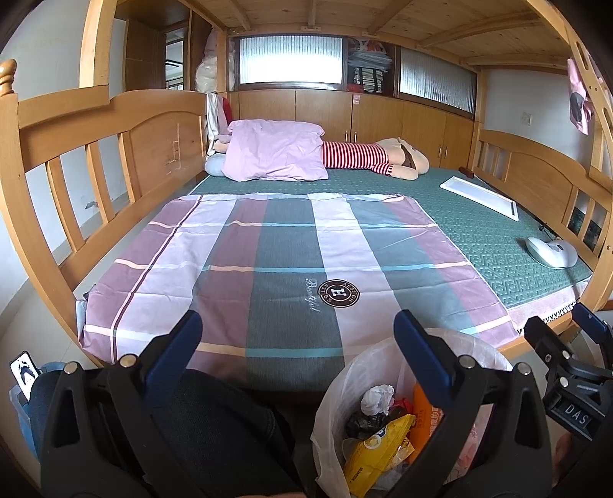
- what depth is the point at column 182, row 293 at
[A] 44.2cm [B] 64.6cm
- A
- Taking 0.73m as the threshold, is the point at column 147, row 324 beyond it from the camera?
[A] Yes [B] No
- B
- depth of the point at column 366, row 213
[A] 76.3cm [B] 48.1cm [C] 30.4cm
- A
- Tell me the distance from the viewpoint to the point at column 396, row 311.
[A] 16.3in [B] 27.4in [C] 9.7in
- A
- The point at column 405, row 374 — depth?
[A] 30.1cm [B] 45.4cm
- A
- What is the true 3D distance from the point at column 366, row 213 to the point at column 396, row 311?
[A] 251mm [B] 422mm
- B
